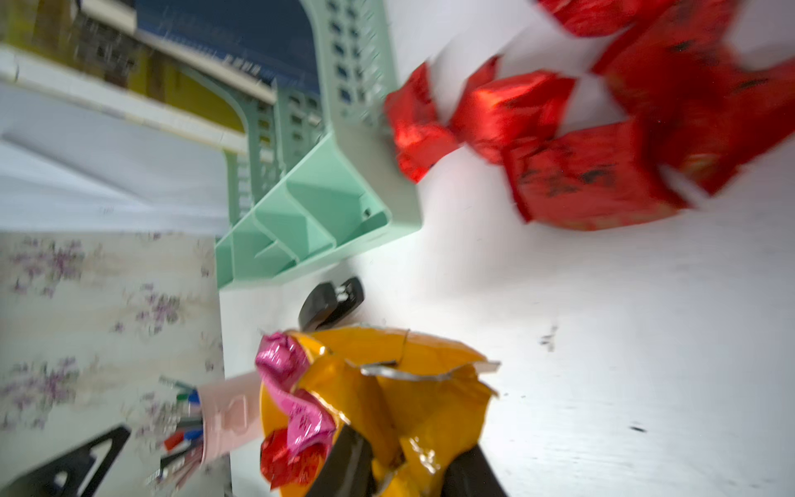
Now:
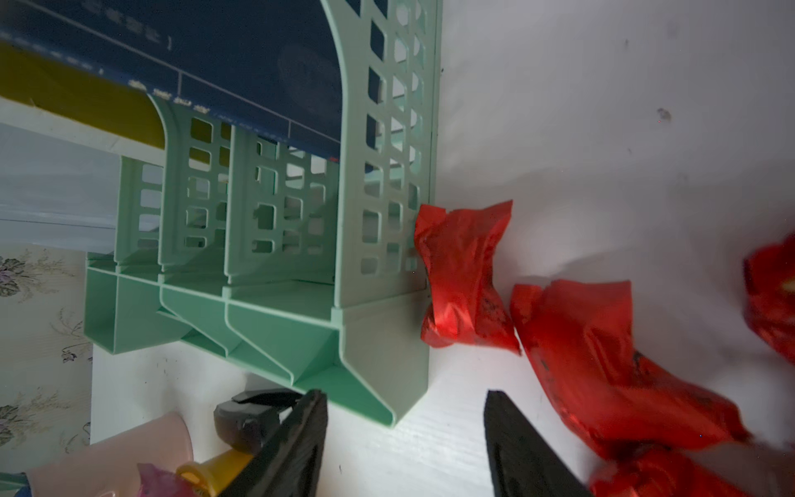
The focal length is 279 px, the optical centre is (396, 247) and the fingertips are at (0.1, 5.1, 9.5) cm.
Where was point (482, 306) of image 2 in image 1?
[426, 119]
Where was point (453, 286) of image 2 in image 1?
[407, 117]
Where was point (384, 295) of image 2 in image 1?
[365, 133]
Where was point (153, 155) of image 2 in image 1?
[241, 142]
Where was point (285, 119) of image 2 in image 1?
[299, 71]
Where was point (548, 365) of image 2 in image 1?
[468, 129]
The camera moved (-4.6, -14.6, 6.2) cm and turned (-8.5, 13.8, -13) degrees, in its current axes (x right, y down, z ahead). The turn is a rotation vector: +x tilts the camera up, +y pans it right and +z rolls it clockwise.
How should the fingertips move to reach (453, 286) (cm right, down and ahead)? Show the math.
Match in image 1: (407, 117)
Lens distortion: small
Without the rotation = (407, 117) rotated by (8.5, -13.8, 13) degrees = (375, 60)
Shift in y = 60 - 286 = -226 px
Pixels from centre = 60 - 247 = -187 px
Depth = (focal length * move down - pixels from centre * move ahead) / shift = (279 * (-14.6) - (-187) * 6.2) / (-226) = (-4073.4 - (-1159.4)) / (-226) = -2914 / (-226) = 12.9 cm
Right of the camera = (x - centre x) * depth / focal length = (453 - 396) * 12.9 / 279 = 2.6 cm
Down from the camera = (y - centre y) * depth / focal length = (286 - 247) * 12.9 / 279 = 1.8 cm
Offset = (right, down, depth) - fingertips = (2.6, 1.8, 12.9) - (0.1, 5.1, 9.5) = (2.5, -3.3, 3.4) cm
Between the fingers? no
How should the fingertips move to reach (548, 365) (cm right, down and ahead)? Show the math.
Match in image 1: (468, 129)
Lens distortion: small, but non-square pixels can throw off triangulation
Depth: about 12.6 cm
Right of the camera: about 6.9 cm
Down from the camera: about 5.0 cm
Offset = (right, down, depth) - fingertips = (6.9, 5.0, 12.6) - (0.1, 5.1, 9.5) = (6.8, -0.1, 3.1) cm
Between the fingers? no
